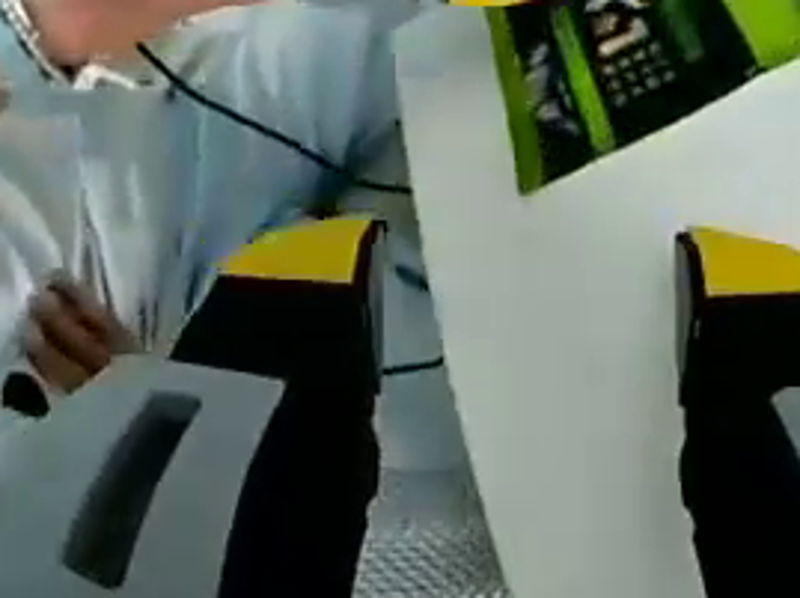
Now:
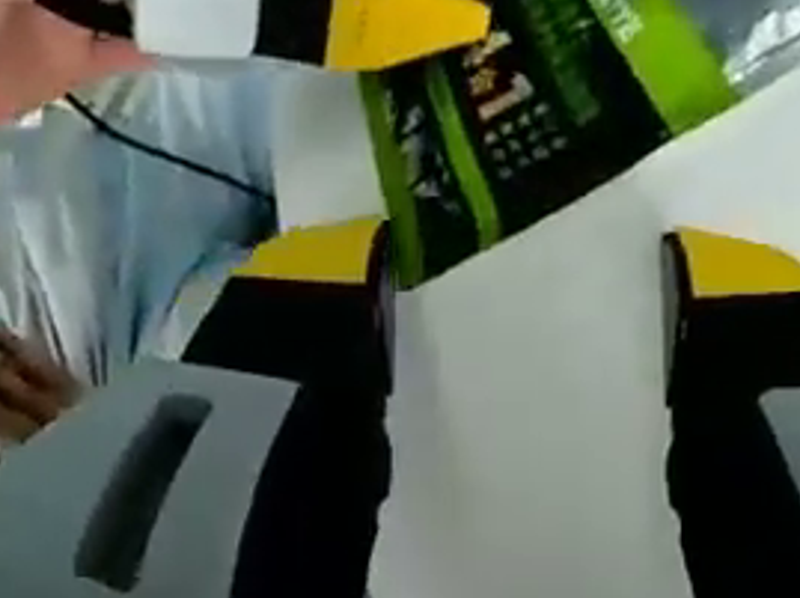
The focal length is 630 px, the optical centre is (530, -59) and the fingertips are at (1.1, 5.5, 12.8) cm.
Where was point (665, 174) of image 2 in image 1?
[758, 104]
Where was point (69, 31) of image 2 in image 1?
out of view
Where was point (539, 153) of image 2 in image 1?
[651, 83]
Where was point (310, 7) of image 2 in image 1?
out of view
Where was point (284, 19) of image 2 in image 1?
out of view
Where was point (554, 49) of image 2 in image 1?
out of view
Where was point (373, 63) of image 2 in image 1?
[497, 1]
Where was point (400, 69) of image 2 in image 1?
[521, 9]
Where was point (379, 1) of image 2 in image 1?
out of view
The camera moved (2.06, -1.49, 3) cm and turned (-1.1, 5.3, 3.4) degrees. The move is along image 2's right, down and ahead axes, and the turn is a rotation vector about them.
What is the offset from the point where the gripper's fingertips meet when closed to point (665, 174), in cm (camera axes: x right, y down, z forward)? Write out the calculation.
Same point in image 1: (758, 104)
Lens distortion: large, but it mostly cancels out here
With the camera's turn undone = (758, 104) rotated by (1.1, -5.3, -3.4) degrees = (702, 75)
Parallax in y = 75 - 174 = -99 px
Pixels from centre = 75 - (-59) = 134 px
Depth = (focal length * move down - pixels from centre * move ahead) / parallax = (630 * (-1.49) - 134 * 3) / (-99) = (-938.7 - 402) / (-99) = -1340.7 / (-99) = 13.5 cm
Right of the camera: about 3.1 cm
Down from the camera: about 5.3 cm
From the fingertips = (right, down, depth) - fingertips = (3.1, 5.3, 13.5) - (1.1, 5.5, 12.8) = (2.0, -0.2, 0.7) cm
Between the fingers? maybe
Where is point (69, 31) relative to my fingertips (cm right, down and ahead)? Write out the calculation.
Same point in image 1: out of view, so can't triangulate
Depth: about 15.9 cm
Right of the camera: about -14.6 cm
Down from the camera: about 2.8 cm
From the fingertips = (right, down, depth) - fingertips = (-14.6, 2.8, 15.9) - (1.1, 5.5, 12.8) = (-15.7, -2.7, 3.1) cm
Between the fingers? no
